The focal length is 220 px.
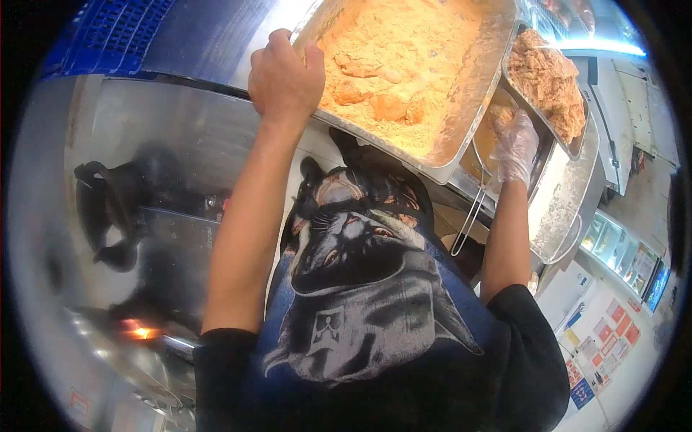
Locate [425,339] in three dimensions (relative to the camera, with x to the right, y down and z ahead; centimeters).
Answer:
(4.0, 5.9, 9.5)

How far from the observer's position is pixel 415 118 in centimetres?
38.9

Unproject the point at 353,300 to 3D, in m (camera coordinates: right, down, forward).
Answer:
(0.005, 0.055, 0.148)

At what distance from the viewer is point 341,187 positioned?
364mm

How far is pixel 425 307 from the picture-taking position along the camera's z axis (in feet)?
0.40

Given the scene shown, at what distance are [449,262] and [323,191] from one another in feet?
0.76

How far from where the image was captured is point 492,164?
1.167 feet

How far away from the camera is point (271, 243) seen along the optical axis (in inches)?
10.64

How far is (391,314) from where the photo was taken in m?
0.12

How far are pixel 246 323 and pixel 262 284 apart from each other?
0.06 meters

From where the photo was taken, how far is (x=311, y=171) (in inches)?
49.35

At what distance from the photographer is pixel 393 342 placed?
0.10 metres

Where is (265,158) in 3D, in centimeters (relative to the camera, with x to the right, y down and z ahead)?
(-9.4, -7.4, 24.0)

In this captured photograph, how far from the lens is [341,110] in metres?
0.35
